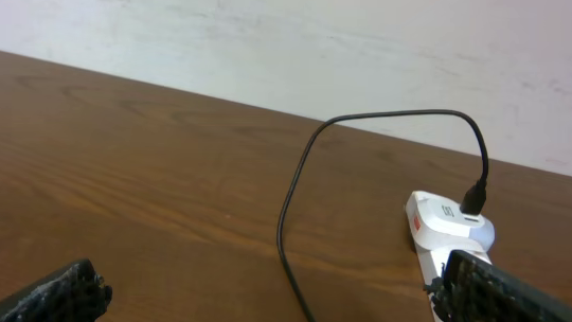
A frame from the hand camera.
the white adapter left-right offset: 0.172 m right
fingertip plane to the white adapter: 0.193 m
